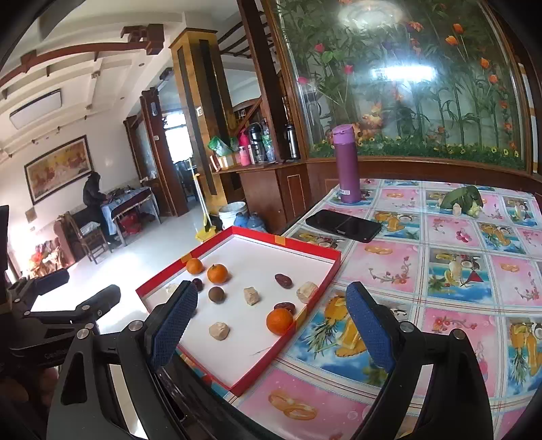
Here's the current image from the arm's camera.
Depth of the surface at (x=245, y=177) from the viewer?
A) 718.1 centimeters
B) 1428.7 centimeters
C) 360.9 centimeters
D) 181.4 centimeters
D
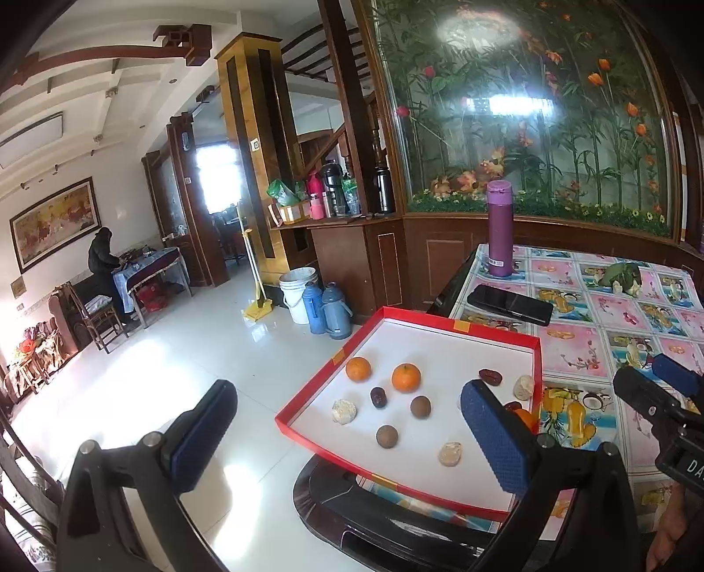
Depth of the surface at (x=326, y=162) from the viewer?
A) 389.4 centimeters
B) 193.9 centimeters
B
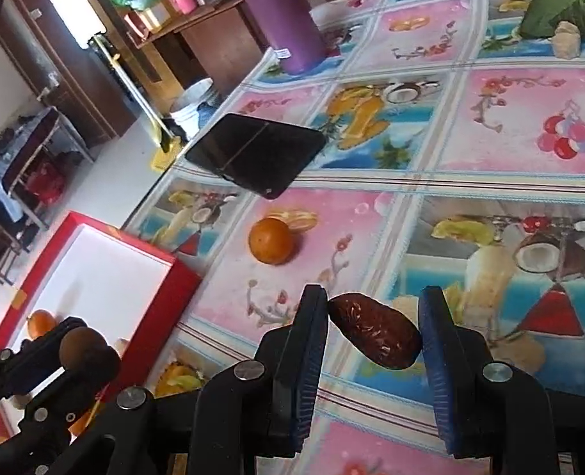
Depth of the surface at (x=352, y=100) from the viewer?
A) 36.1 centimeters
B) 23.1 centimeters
A
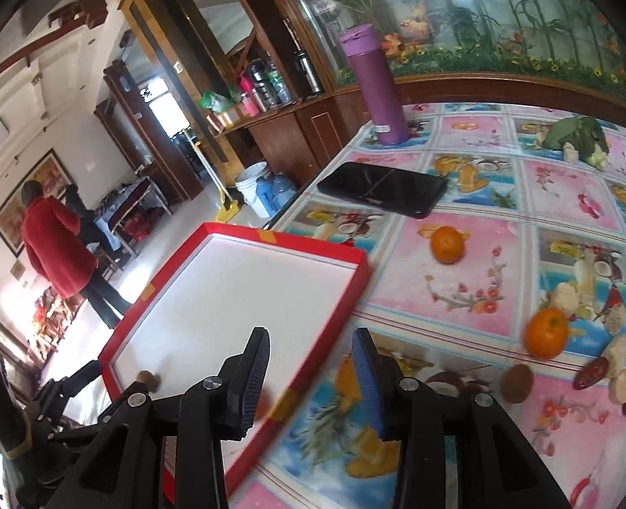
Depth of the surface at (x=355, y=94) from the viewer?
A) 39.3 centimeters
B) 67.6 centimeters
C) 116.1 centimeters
C
